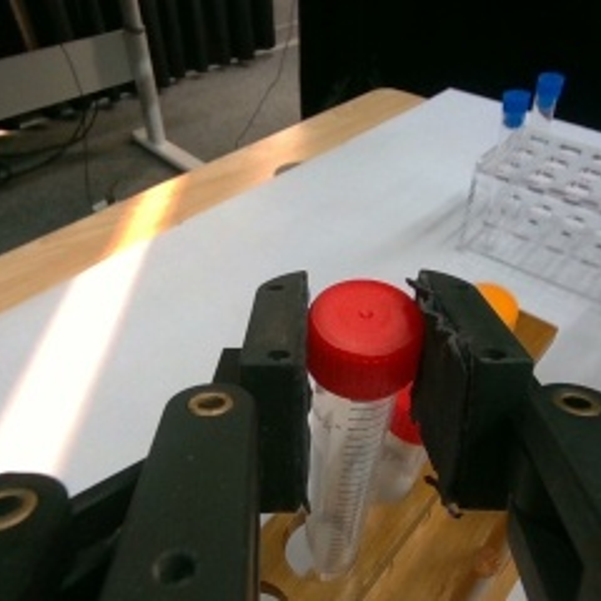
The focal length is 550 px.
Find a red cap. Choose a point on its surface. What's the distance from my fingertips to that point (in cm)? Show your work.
Where the fingertips would meet: pixel (357, 337), depth ≈ 11.4 cm
Red cap: pixel (364, 319), depth ≈ 9.2 cm
Ahead = object depth − fingertip depth = 9.2 − 11.4 = -2.2 cm
Right of the fingertips ≈ -0.1 cm
Down from the fingertips ≈ -0.4 cm
Total distance = √(ahead² + right² + down²) = √((-2.2)² + (-0.1)² + (-0.4)²) = 2.2 cm
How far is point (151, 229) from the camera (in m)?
0.472
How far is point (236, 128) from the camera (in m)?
2.024
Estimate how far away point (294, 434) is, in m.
0.078
